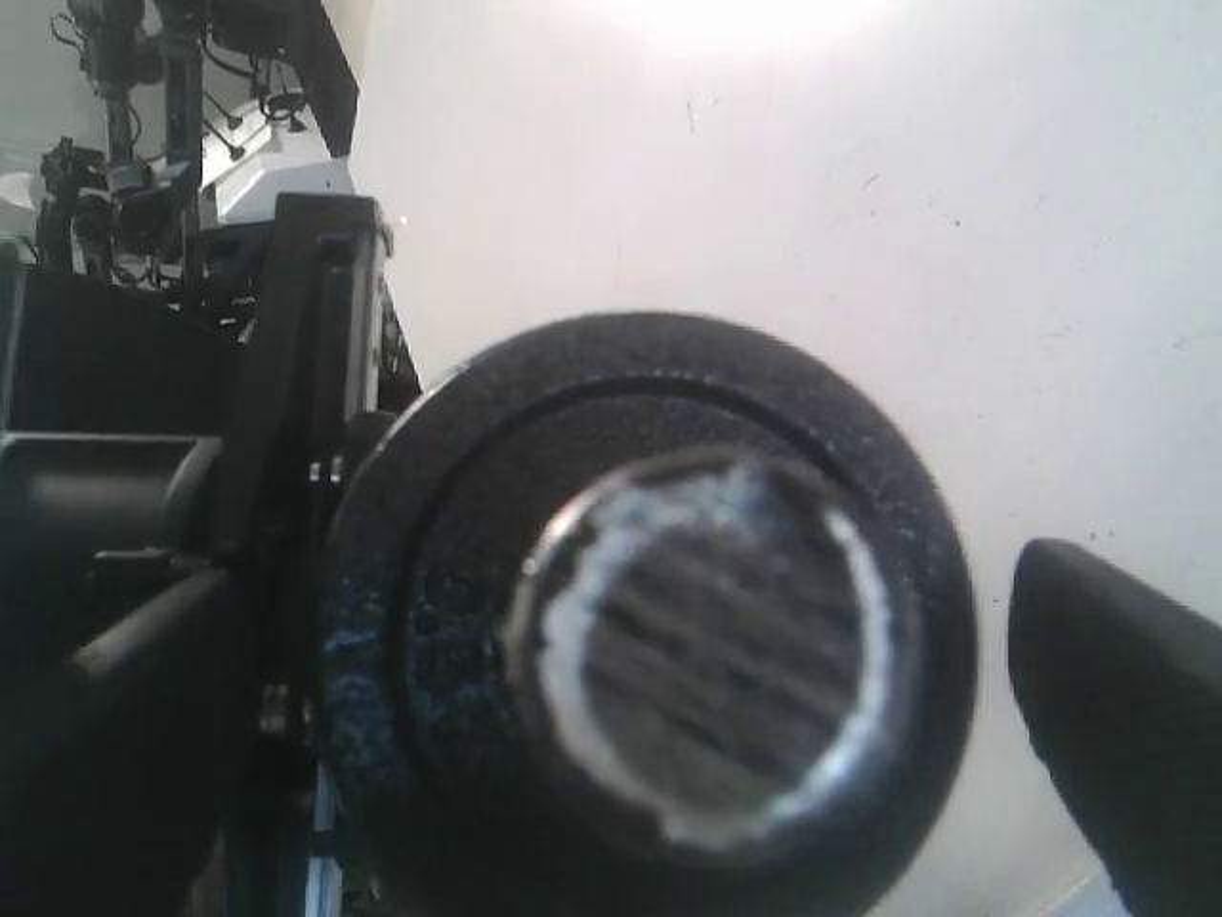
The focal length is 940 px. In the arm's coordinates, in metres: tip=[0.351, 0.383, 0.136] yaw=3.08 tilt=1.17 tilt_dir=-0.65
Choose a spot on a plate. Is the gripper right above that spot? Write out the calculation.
Plate: at (421, 633)
Spot straight below the gripper: (1184, 657)
Offset right in the image ≈ 0.014 m, after correcting for the viewing angle (in raw pixels, the point is left of the landing spot)
Offset up in the image ≈ 0.005 m
Image right, in the arm's axes = (cos(yaw), sin(yaw)) = (cos(3.08), sin(3.08)) = (-0.998, 0.062)
Image up, in the arm's axes = (-sin(yaw), cos(yaw)) = (-0.062, -0.998)
Move = offset right × image right + offset up × image up = 0.014 × (-0.998, 0.062) + 0.005 × (-0.062, -0.998) = (-0.014, -0.004) m
Goal = tip + move = (0.351, 0.383) + (-0.014, -0.004) = (0.337, 0.379) m
Distance to move = √((-0.014)² + (-0.004)²) = 0.015 m
Lined up (within 0.02 m)? 0.015 < 0.02, so yes
